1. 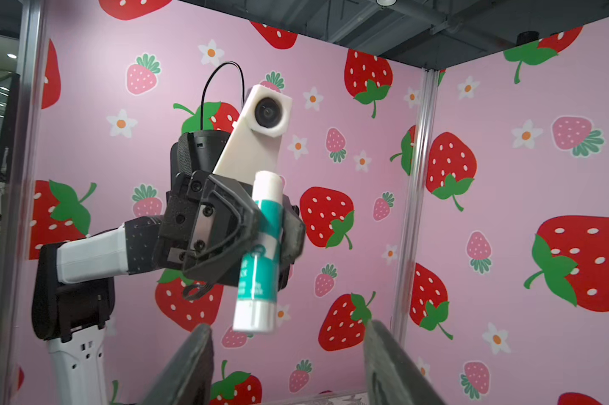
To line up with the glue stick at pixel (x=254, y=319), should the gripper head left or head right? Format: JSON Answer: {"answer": "left"}
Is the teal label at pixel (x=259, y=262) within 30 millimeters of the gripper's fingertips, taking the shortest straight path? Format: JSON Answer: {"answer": false}
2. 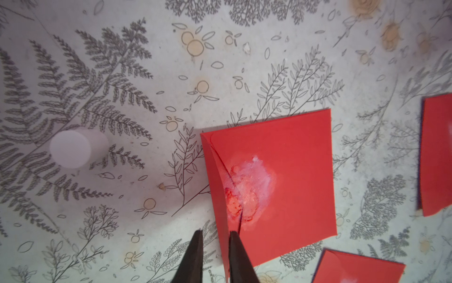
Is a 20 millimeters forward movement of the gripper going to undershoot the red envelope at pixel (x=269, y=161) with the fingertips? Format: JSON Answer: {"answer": true}
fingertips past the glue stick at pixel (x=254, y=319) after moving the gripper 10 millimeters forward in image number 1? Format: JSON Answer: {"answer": false}
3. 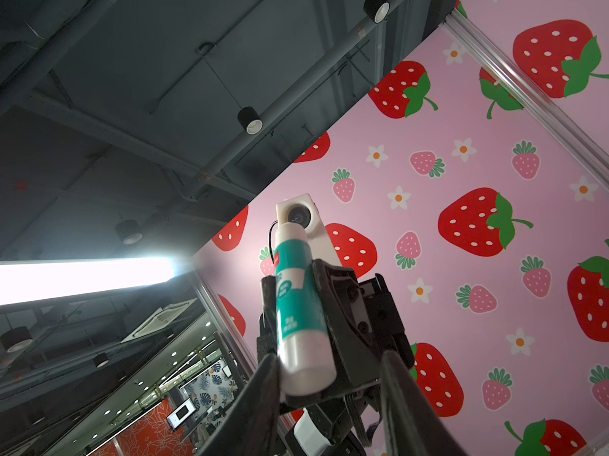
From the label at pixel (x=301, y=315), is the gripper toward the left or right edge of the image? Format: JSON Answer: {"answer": "right"}
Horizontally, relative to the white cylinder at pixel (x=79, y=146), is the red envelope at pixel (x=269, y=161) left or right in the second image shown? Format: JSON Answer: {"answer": "right"}
